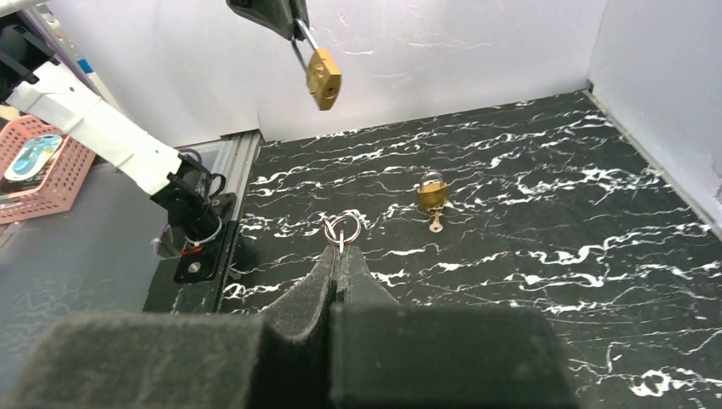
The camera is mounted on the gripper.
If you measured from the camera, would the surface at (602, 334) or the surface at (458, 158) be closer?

the surface at (602, 334)

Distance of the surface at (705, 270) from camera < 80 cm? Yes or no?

yes

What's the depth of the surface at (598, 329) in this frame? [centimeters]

43.3 cm

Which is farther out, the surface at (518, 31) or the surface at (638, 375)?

the surface at (518, 31)

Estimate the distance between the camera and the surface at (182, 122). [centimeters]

84.1 cm

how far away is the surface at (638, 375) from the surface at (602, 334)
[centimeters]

5.0 cm

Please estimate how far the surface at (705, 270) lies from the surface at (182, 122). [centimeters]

96.4 cm

